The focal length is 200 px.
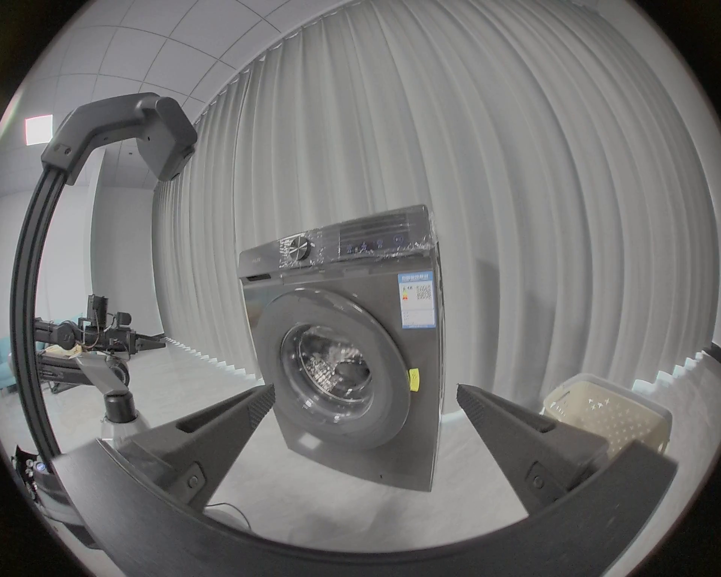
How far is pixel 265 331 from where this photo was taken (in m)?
0.573

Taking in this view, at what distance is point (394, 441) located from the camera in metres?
0.436

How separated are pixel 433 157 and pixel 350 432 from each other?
997 mm

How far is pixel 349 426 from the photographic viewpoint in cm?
49.4

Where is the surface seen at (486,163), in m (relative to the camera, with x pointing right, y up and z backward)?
(0.455, 0.452, -0.556)

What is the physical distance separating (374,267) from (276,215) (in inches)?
33.29

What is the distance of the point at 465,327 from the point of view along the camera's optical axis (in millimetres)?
741

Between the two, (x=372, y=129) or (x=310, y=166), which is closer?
(x=372, y=129)

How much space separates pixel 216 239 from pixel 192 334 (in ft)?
4.269

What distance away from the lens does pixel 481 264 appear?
683 millimetres

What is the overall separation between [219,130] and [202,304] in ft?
5.352

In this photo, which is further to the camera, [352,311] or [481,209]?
[481,209]

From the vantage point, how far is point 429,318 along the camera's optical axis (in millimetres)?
362

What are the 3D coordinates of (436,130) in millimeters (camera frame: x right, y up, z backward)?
(308, 641, -625)

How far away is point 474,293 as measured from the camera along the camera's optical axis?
28.00 inches

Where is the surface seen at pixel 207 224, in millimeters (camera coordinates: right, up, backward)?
(-1312, 553, -1367)

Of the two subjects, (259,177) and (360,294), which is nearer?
(360,294)

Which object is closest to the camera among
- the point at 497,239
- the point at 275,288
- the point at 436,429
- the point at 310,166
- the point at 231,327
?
the point at 436,429

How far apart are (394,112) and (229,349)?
6.511 ft

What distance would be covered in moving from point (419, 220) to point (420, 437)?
19.74 inches

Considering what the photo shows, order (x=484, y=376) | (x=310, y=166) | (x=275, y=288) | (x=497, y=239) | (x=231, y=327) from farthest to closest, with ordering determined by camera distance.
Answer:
1. (x=231, y=327)
2. (x=310, y=166)
3. (x=484, y=376)
4. (x=497, y=239)
5. (x=275, y=288)

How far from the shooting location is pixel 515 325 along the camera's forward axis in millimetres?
646

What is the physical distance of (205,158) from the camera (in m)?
1.322
